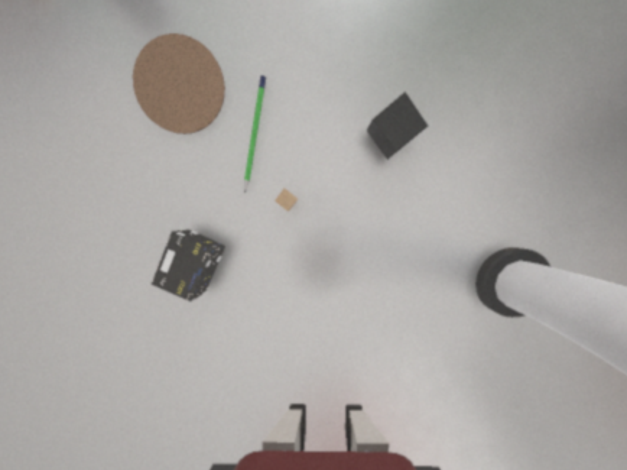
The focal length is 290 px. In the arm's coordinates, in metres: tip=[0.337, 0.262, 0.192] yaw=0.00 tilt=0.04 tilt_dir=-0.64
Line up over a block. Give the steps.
Block: pixel (396, 126)
Going straight down, the gripper lands at: (321, 304)
Offset right in the image ≈ 0.077 m
Offset up in the image ≈ 0.208 m
Image right, in the arm's axes = (cos(yaw), sin(yaw)) = (cos(0.00), sin(0.00)) = (1.000, 0.000)
Image up, in the arm's axes = (-sin(yaw), cos(yaw)) = (0.000, 1.000)
Move = offset right × image right + offset up × image up = 0.077 × (1.000, 0.000) + 0.208 × (0.000, 1.000) = (0.077, 0.208) m
Target = tip + move = (0.337, 0.262) + (0.077, 0.208) = (0.414, 0.470) m
Distance to move = √(0.077² + 0.208²) = 0.222 m
Lined up before moving (within 0.02 m)? 0.222 ≥ 0.02, so no
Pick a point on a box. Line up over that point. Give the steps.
Box: pixel (188, 263)
Going straight down, the gripper lands at: (321, 304)
Offset right in the image ≈ -0.150 m
Offset up in the image ≈ 0.062 m
Image right, in the arm's axes = (cos(yaw), sin(yaw)) = (cos(0.00), sin(0.00)) = (1.000, 0.000)
Image up, in the arm's axes = (-sin(yaw), cos(yaw)) = (0.000, 1.000)
Move = offset right × image right + offset up × image up = -0.150 × (1.000, 0.000) + 0.062 × (0.000, 1.000) = (-0.150, 0.062) m
Target = tip + move = (0.337, 0.262) + (-0.150, 0.062) = (0.187, 0.324) m
Distance to move = √((-0.150)² + 0.062²) = 0.162 m
Lined up before moving (within 0.02 m)? 0.162 ≥ 0.02, so no
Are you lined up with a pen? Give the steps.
Pen: pixel (254, 130)
Going straight down, the gripper lands at: (321, 304)
Offset right in the image ≈ -0.079 m
Offset up in the image ≈ 0.212 m
Image right, in the arm's axes = (cos(yaw), sin(yaw)) = (cos(0.00), sin(0.00)) = (1.000, 0.000)
Image up, in the arm's axes = (-sin(yaw), cos(yaw)) = (0.000, 1.000)
Move = offset right × image right + offset up × image up = -0.079 × (1.000, 0.000) + 0.212 × (0.000, 1.000) = (-0.079, 0.212) m
Target = tip + move = (0.337, 0.262) + (-0.079, 0.212) = (0.258, 0.474) m
Distance to move = √((-0.079)² + 0.212²) = 0.226 m
Lined up (within 0.02 m)? 0.226 ≥ 0.02, so no
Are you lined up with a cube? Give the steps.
Cube: pixel (286, 200)
Going straight down, the gripper lands at: (321, 304)
Offset right in the image ≈ -0.042 m
Offset up in the image ≈ 0.133 m
Image right, in the arm's axes = (cos(yaw), sin(yaw)) = (cos(0.00), sin(0.00)) = (1.000, 0.000)
Image up, in the arm's axes = (-sin(yaw), cos(yaw)) = (0.000, 1.000)
Move = offset right × image right + offset up × image up = -0.042 × (1.000, 0.000) + 0.133 × (0.000, 1.000) = (-0.042, 0.133) m
Target = tip + move = (0.337, 0.262) + (-0.042, 0.133) = (0.295, 0.395) m
Distance to move = √((-0.042)² + 0.133²) = 0.139 m
Lined up (within 0.02 m)? 0.139 ≥ 0.02, so no
